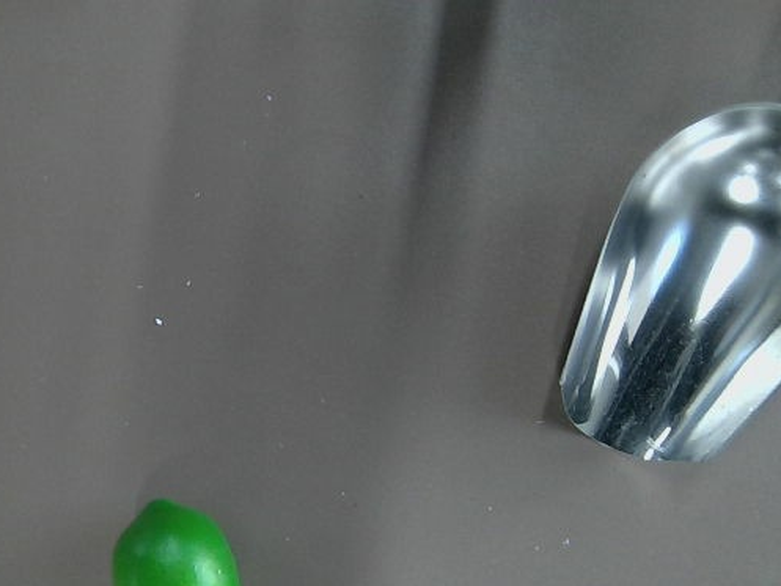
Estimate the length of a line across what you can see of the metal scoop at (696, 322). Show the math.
Actual size ≈ 15.0 cm
Edge pixels: (651, 459), (770, 104)
Apparent size = √((770 - 651)² + (459 - 104)²) = 374 px
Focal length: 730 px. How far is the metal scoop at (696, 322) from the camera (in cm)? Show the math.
Depth = focal length × actual size / apparent size = 730 × 15.0 / 374 = 29.3 cm
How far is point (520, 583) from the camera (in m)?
0.325
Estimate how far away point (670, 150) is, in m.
0.289
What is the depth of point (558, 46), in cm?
33.0
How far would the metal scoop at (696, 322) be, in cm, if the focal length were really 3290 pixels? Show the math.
Depth = focal length × actual size / apparent size = 3290 × 15.0 / 374 = 132.0 cm
